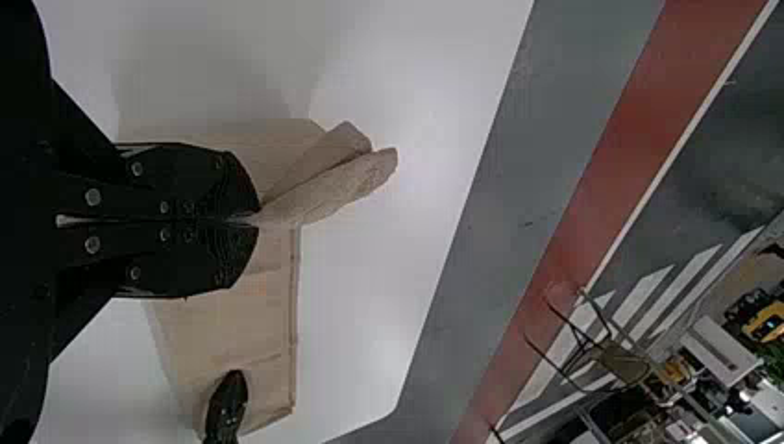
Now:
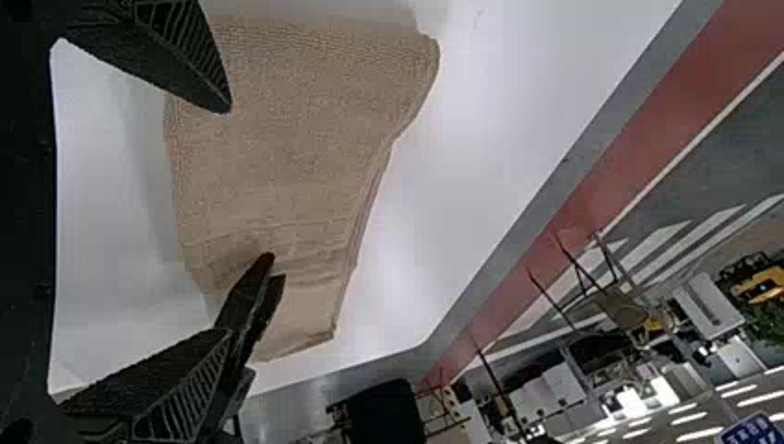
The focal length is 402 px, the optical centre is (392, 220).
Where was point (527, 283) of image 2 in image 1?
[525, 348]
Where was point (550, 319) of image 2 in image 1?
[558, 384]
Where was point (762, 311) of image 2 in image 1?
[779, 350]
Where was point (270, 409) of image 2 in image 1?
out of view
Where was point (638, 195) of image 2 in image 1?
[612, 246]
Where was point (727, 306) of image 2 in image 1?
[739, 348]
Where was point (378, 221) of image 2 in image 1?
[305, 297]
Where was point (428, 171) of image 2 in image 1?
[336, 254]
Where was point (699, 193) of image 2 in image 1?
[672, 238]
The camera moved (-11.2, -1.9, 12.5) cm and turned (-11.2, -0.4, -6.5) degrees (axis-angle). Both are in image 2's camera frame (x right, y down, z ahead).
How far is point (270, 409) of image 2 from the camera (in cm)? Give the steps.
In image 1: out of view, so can't triangulate
Depth ≈ 418.3 cm
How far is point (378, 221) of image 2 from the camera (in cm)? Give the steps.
In image 1: (305, 297)
Lens distortion: small
Without the rotation = (305, 297) rotated by (11.2, 0.4, 6.5) degrees = (306, 208)
Disparity in x = 306 - 378 = -72 px
Pixels from centre = 306 - 392 = -86 px
Depth = (focal length × move right - pixels from centre × move ahead) / disparity = (402 × (-11.2) - (-86) × 12.5) / (-72) = (-4502.4 - (-1075)) / (-72) = -3427.4 / (-72) = 47.6 cm
